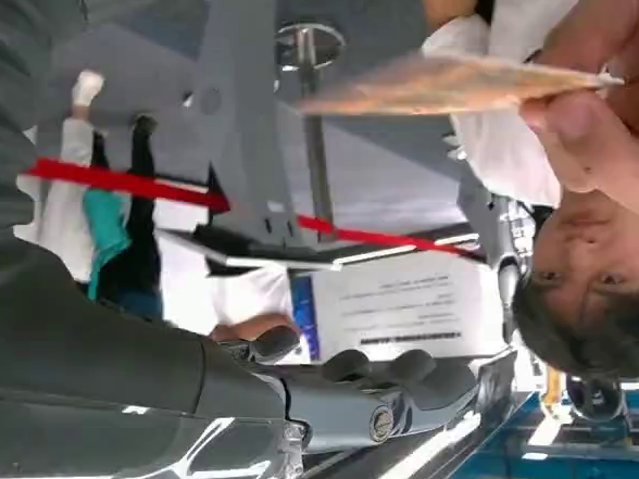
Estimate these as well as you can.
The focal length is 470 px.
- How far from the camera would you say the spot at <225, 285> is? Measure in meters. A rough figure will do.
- ~2.12 meters
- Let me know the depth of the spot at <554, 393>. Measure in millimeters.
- ~1684 millimeters
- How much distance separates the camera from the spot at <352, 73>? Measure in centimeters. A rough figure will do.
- ~238 centimeters
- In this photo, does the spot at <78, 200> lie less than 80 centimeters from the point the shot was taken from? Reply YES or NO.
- NO
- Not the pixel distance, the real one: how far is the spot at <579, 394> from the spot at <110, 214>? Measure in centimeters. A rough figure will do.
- ~201 centimeters
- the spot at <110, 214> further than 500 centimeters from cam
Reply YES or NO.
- NO
